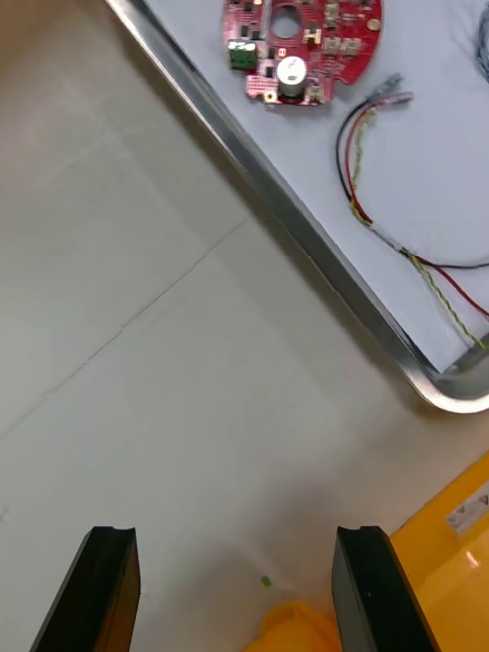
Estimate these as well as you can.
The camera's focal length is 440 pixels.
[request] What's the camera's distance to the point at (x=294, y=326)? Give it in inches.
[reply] ~11.0 inches
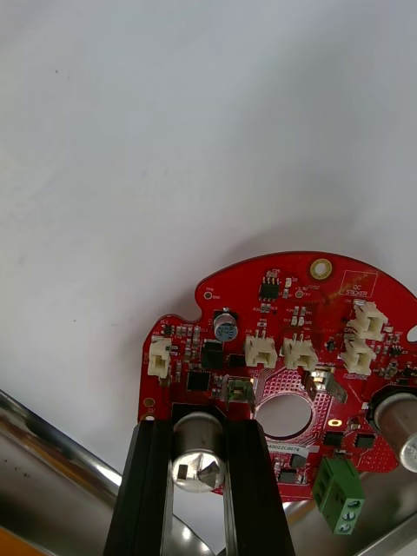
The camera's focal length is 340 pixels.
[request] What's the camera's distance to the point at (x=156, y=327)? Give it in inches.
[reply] ~4.3 inches
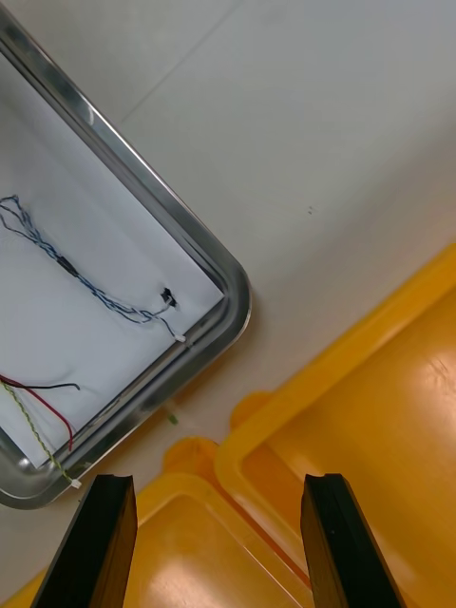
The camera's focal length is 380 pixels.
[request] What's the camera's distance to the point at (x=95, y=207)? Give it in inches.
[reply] ~10.9 inches
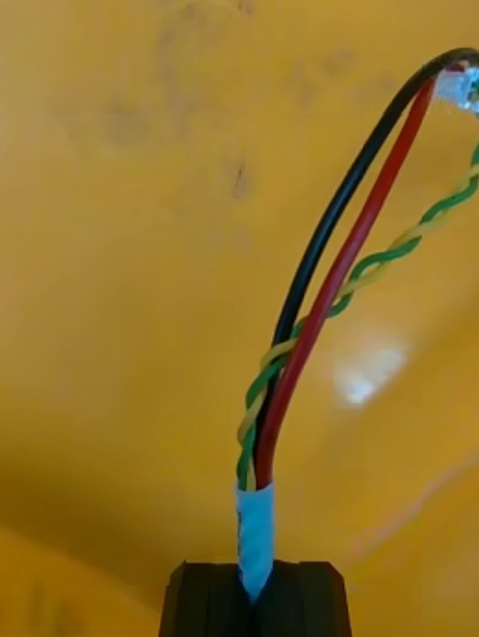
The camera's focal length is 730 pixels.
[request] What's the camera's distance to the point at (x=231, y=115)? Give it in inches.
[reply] ~6.4 inches
